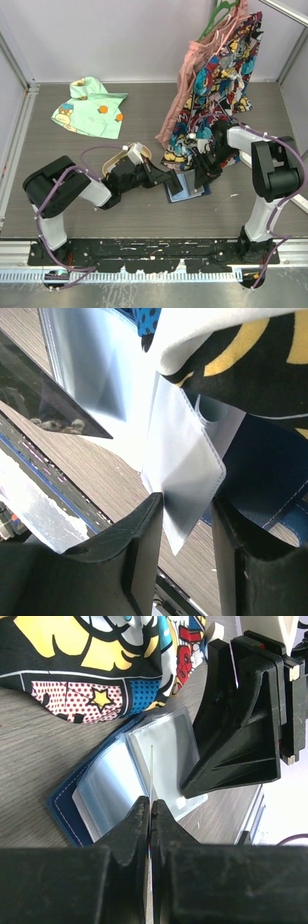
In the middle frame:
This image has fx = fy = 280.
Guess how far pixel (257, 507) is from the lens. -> About 13.4 cm
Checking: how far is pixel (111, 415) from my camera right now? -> About 17.2 cm
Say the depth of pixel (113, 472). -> About 23.2 cm
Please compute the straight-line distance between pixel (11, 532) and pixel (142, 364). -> About 107.6 cm
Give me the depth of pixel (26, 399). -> About 14.1 cm
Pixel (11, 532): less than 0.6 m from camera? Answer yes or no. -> No
